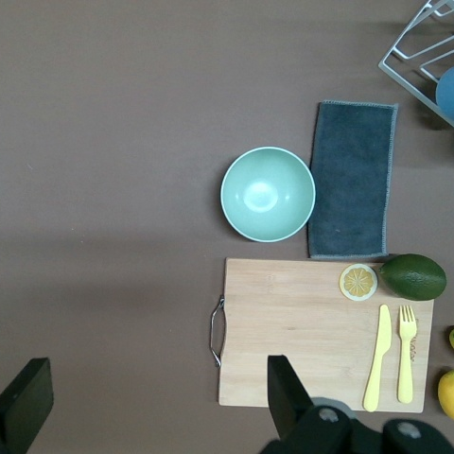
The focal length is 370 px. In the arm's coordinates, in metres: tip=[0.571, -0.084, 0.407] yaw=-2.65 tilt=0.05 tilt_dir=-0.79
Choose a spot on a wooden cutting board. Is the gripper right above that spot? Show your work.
Wooden cutting board: at (287, 307)
Where the gripper would land: (179, 248)
Error right in the image ≈ 0.166 m
Error up in the image ≈ -0.093 m
Image right, in the arm's axes = (cos(yaw), sin(yaw)) = (cos(-2.65), sin(-2.65)) = (-0.882, -0.472)
Image up, in the arm's axes = (-sin(yaw), cos(yaw)) = (0.472, -0.882)
Move = error right × image right + error up × image up = 0.166 × (-0.882, -0.472) + (-0.093) × (0.472, -0.882) = (-0.190, 0.004) m
New position = tip + move = (0.571, -0.084) + (-0.190, 0.004) = (0.381, -0.080) m
Distance to move = √((-0.190)² + 0.004²) = 0.190 m
Lined up (within 0.02 m)? 0.190 ≥ 0.02, so no
